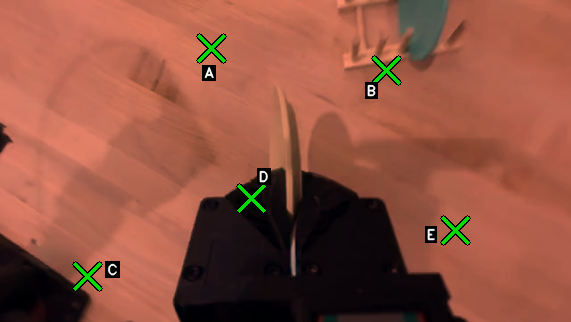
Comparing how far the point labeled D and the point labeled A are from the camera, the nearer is the point labeled D.
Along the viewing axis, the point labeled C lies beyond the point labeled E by 8.0 cm.
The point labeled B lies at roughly 37.9 cm from the camera.
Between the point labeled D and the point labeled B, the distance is 28.6 cm.
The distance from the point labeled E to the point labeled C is 48.0 cm.
